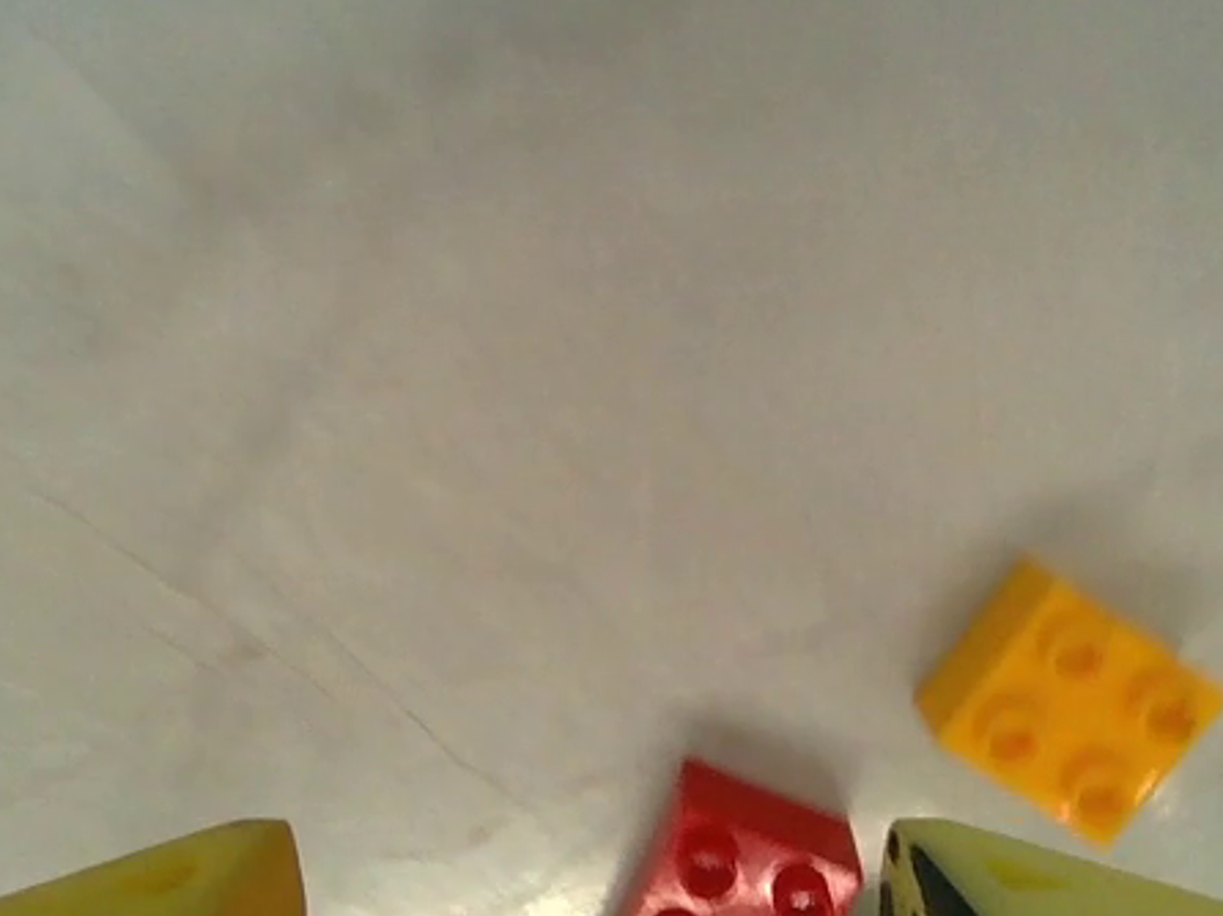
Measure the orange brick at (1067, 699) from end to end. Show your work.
True span ~ 3.2 cm
Edge pixels: (1003, 786), (1128, 619)
Span in pixels = sqrt((1128 - 1003)**2 + (786 - 619)**2) = 209 px
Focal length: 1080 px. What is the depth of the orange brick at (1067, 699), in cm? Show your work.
Depth = focal length * true span / span in pixels = 1080 * 3.2 / 209 = 16.5 cm
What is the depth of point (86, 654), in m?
0.202
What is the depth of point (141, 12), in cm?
18.2
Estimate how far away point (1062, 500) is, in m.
0.177
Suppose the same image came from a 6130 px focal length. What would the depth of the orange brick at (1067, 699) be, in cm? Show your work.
Depth = focal length * true span / span in pixels = 6130 * 3.2 / 209 = 93.9 cm
